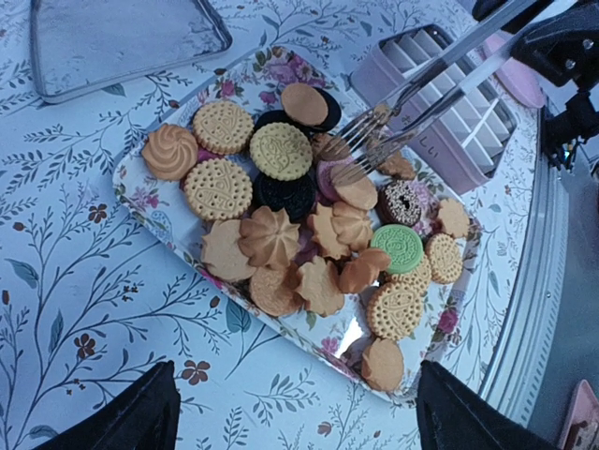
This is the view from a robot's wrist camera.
In the gripper's frame of reference, is the golden cookie located at (x=217, y=187) up or down from the jaws' axis, and how much? Measure in mm. A rough figure will do. Format: JSON Positive means up. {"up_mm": 16}
How far left/right must the TCP travel to sit in line with the golden cookie located at (x=217, y=187)? Measure in mm. A rough figure will do. Format: JSON Use signs: + is right. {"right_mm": -56}
am i left of the flower-shaped cookie located at (x=269, y=236)
Format: JSON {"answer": false}
Robot, how far are your fingertips from the floral tray located at (x=338, y=337)? Measure in mm. A rough figure will do. Format: JSON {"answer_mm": 140}
how far till the fingertips are even with the flower-shaped cookie located at (x=269, y=236)
Measure in mm. A rough figure will do. Format: JSON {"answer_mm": 115}
